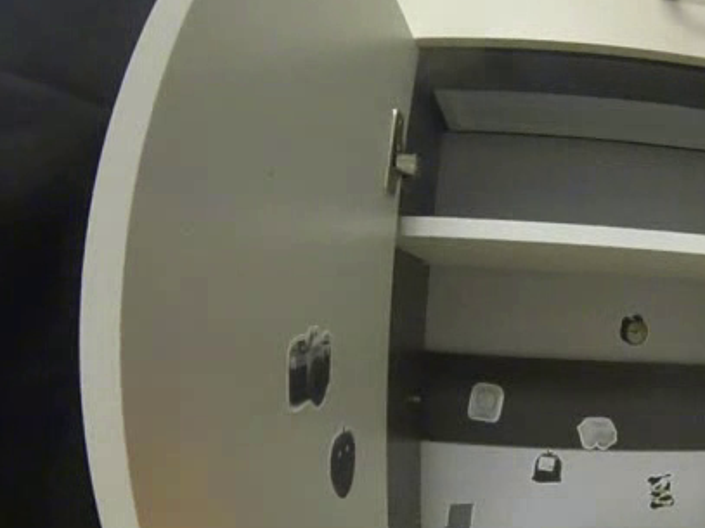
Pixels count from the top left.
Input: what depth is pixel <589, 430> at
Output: The camera is 55.9 cm from pixel <589, 430>.
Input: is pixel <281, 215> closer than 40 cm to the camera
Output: yes
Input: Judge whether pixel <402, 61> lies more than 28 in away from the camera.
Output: no
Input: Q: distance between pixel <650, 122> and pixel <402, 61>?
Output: Close to 29.1 cm.
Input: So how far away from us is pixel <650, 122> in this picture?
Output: The depth is 48.7 cm.
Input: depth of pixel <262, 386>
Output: Around 19.9 cm.
